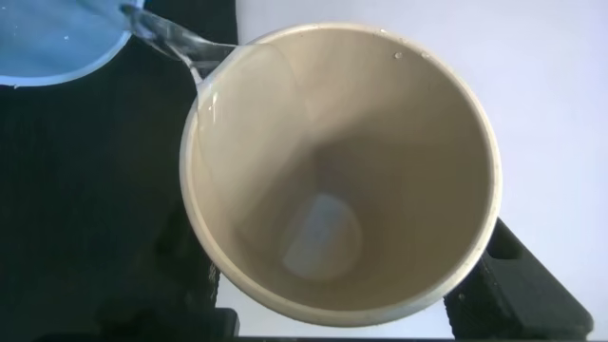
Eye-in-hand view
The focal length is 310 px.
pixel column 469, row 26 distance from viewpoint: 0.361 metres
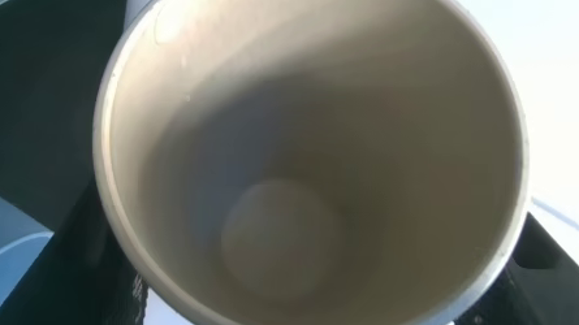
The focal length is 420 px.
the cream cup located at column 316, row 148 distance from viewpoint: 0.134 metres
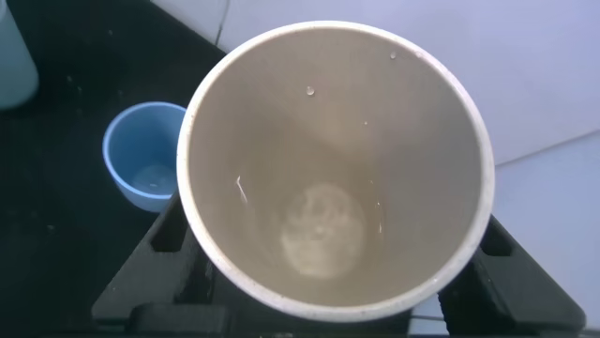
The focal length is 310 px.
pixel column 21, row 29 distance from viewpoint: 0.311 metres
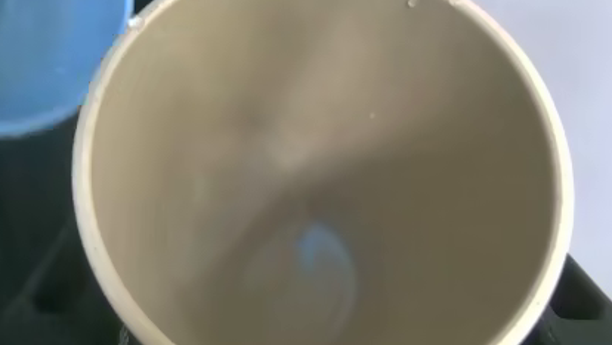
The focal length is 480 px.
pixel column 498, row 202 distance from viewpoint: 0.091 metres
